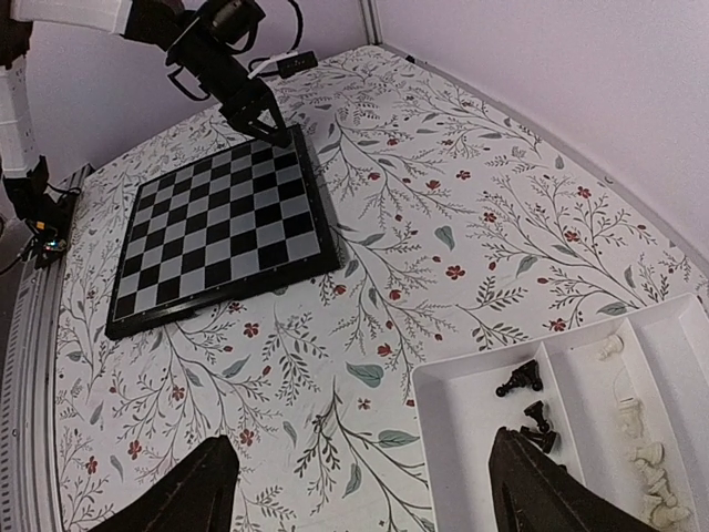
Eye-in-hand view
To be level with the white tray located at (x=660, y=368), the gripper must still advance 116 mm.
To aim the arm at the small pawn located at (x=654, y=453), jog it 225 mm right and 128 mm down.
The white tray is positioned to the gripper's right.
In the gripper's forward direction, the gap from the tips to the small pawn located at (x=654, y=453) measures 56 mm.
